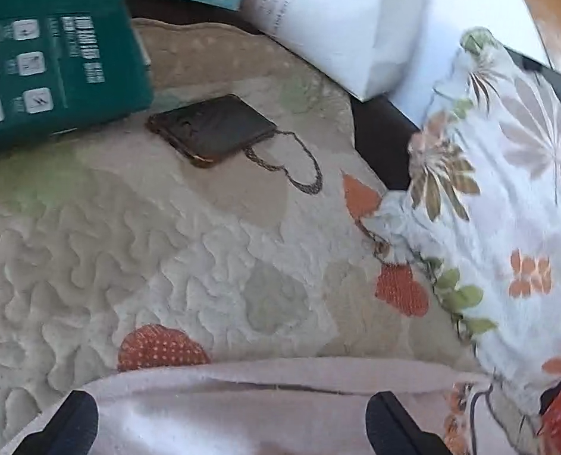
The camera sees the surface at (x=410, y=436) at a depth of 7.9 cm.
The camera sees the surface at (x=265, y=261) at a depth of 30.4 cm.
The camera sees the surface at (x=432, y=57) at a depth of 59.1 cm.
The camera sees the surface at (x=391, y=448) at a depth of 8.3 cm.
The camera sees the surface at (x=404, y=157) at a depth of 56.2 cm.
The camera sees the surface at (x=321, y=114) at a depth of 60.6 cm.
